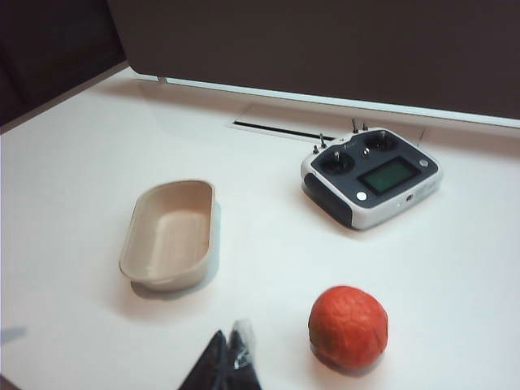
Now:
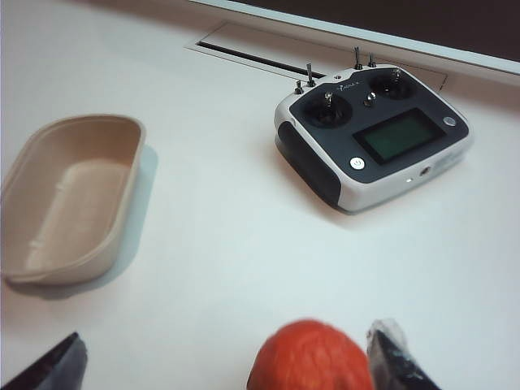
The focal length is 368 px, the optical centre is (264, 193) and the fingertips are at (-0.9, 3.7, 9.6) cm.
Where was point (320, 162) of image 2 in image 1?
[336, 198]
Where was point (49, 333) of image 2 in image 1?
[172, 320]
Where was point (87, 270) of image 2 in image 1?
[194, 276]
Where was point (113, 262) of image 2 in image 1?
[204, 274]
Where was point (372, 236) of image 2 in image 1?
[377, 244]
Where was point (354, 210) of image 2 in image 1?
[363, 228]
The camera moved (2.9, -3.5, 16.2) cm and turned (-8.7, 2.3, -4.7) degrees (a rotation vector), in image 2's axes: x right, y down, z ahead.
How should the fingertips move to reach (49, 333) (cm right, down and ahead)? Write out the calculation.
In image 1: (172, 320)
Lens distortion: small
With the camera's turn undone = (172, 320) rotated by (8.7, -2.3, 4.7) degrees = (152, 253)
Parallax in x = 152 − 49 = 103 px
Pixels from centre = 152 − 264 = -112 px
Depth = (focal length × move right − pixels from centre × move ahead) / parallax = (368 × 2.9 − (-112) × 16.2) / 103 = (1067.2 − (-1814.4)) / 103 = 2881.6 / 103 = 28.0 cm
Right of the camera = (x − centre x) × depth / focal length = (49 − 264) × 28.0 / 368 = -16.4 cm
Down from the camera = (y − centre y) × depth / focal length = (333 − 193) × 28.0 / 368 = 10.7 cm
From the fingertips = (right, down, depth) − fingertips = (-16.4, 10.7, 28.0) − (-0.9, 3.7, 9.6) = (-15.5, 7.0, 18.4) cm
Would the fingertips close on that exact spot? no
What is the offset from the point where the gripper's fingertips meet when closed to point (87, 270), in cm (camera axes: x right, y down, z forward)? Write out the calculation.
In image 1: (194, 276)
Lens distortion: small
With the camera's turn undone = (194, 276) rotated by (8.7, -2.3, 4.7) degrees = (176, 213)
Parallax in x = 176 − 87 = 89 px
Pixels from centre = 176 − 264 = -88 px
Depth = (focal length × move right − pixels from centre × move ahead) / parallax = (368 × 2.9 − (-88) × 16.2) / 89 = (1067.2 − (-1425.6)) / 89 = 2492.8 / 89 = 28.0 cm
Right of the camera = (x − centre x) × depth / focal length = (87 − 264) × 28.0 / 368 = -13.5 cm
Down from the camera = (y − centre y) × depth / focal length = (270 − 193) × 28.0 / 368 = 5.9 cm
From the fingertips = (right, down, depth) − fingertips = (-13.5, 5.9, 28.0) − (-0.9, 3.7, 9.6) = (-12.6, 2.2, 18.4) cm
Would the fingertips close on that exact spot? no
